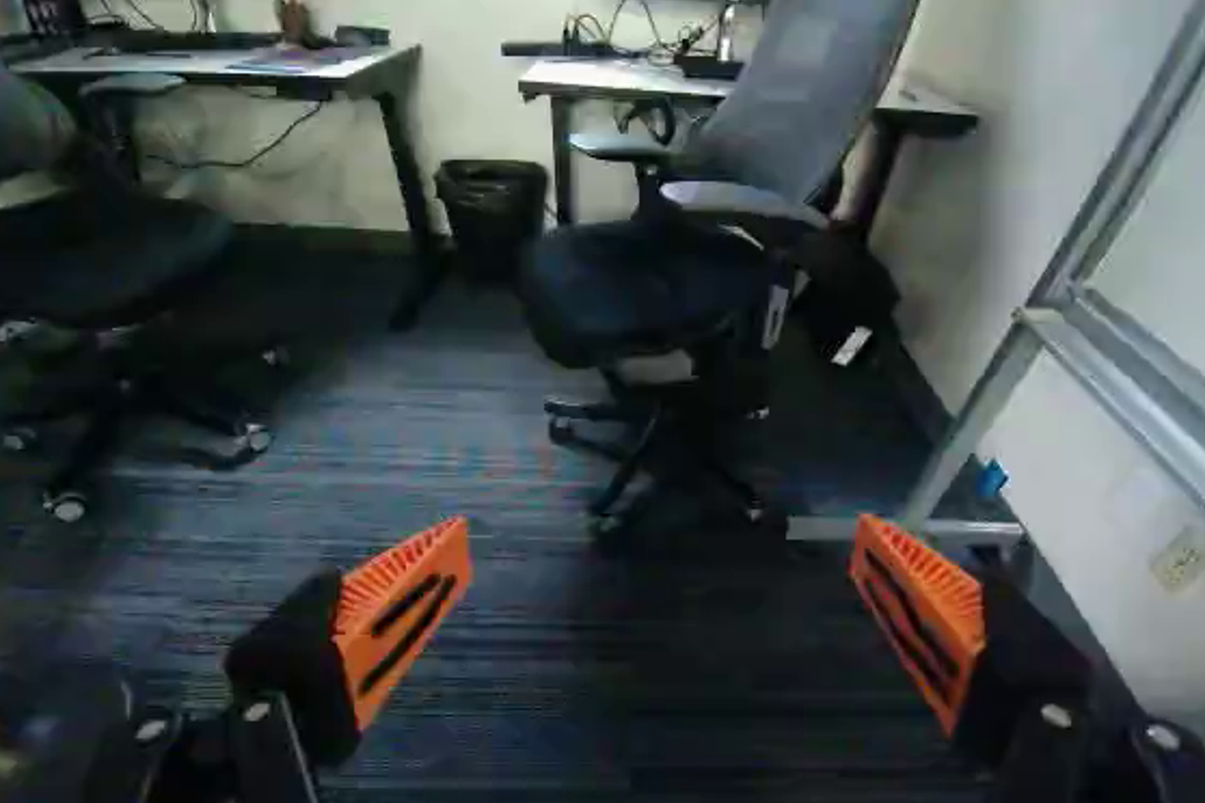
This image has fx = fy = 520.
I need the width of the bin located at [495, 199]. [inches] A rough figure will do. 13 in
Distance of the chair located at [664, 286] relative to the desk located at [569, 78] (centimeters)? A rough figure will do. 78 cm
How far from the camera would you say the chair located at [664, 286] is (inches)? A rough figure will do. 39 in
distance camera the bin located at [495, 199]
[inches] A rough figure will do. 71 in
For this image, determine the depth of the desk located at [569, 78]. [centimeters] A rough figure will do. 136 cm
